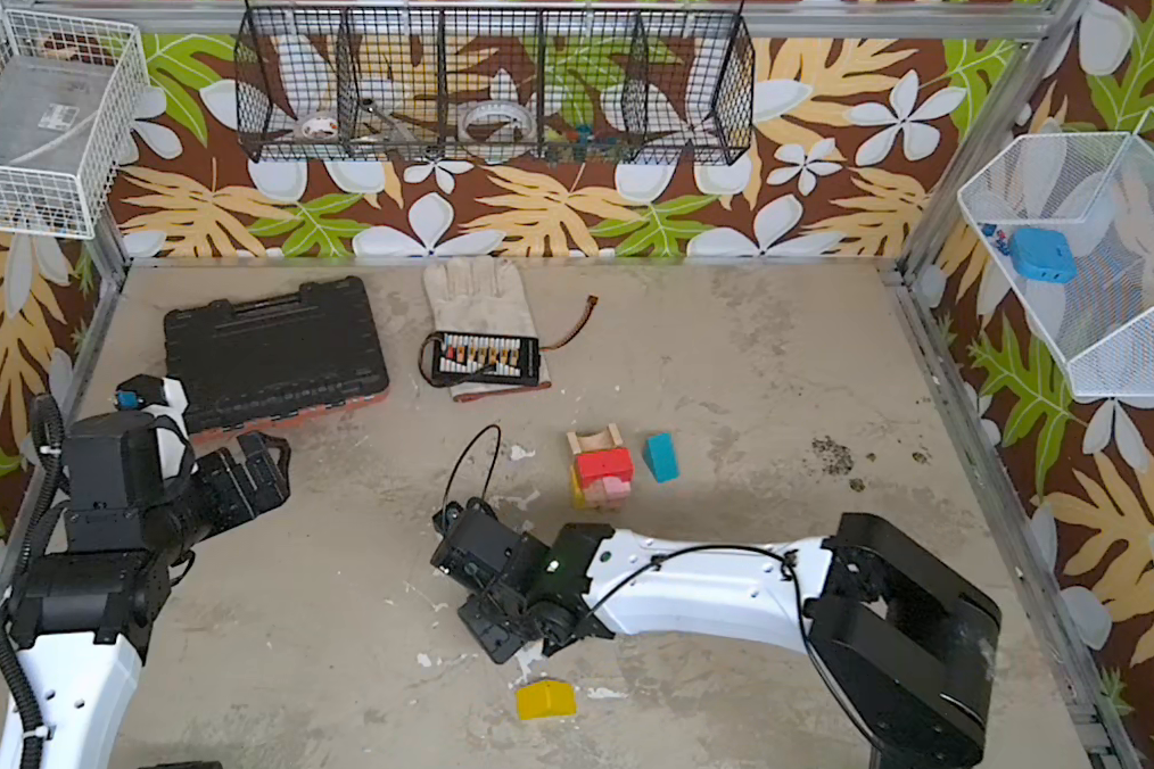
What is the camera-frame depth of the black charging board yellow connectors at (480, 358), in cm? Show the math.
Physical span ≈ 15.7 cm
Edge pixels: (419, 358), (540, 358)
Span in the image = 540 − 419 = 121 px
Focal length ≈ 830 px
Distance = focal length × physical span ÷ span in the image = 830 × 15.7 ÷ 121 = 107.7 cm
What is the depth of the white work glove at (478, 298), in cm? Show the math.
Physical span ≈ 13.4 cm
Edge pixels: (430, 298), (526, 298)
Span in the image = 526 − 430 = 96 px
Distance = focal length × physical span ÷ span in the image = 830 × 13.4 ÷ 96 = 115.9 cm
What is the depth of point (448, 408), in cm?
106.5
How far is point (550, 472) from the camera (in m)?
1.01
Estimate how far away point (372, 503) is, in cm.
98.7
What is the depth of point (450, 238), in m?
1.24
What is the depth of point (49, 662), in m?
0.49
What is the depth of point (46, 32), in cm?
92.8
